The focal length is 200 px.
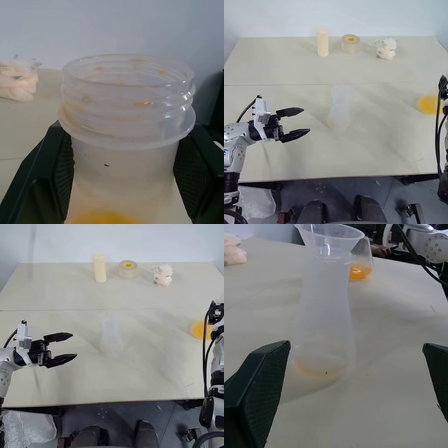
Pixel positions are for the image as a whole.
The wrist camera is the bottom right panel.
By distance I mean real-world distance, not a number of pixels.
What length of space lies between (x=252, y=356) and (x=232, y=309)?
0.311 metres

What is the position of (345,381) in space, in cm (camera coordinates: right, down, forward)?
(1.1, 5.2, 22.7)

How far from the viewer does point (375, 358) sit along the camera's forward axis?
26.5cm

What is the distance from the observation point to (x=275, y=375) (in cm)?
8.1

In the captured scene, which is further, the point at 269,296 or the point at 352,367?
the point at 269,296

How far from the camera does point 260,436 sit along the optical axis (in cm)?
6.7

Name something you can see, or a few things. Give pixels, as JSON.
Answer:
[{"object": "see-through funnel", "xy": [328, 237]}]

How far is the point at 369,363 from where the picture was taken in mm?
256

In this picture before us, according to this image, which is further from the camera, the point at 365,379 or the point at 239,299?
the point at 239,299

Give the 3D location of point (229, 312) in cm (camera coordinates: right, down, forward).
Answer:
(-17.8, -4.0, 33.7)

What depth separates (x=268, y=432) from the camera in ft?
0.239

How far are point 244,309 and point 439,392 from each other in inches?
13.44

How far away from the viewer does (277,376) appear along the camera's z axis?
8.4 centimetres

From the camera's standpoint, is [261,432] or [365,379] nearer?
[261,432]

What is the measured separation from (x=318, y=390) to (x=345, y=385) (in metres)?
0.031

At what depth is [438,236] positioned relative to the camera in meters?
0.337

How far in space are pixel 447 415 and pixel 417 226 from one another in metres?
0.372

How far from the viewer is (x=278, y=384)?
8.3cm
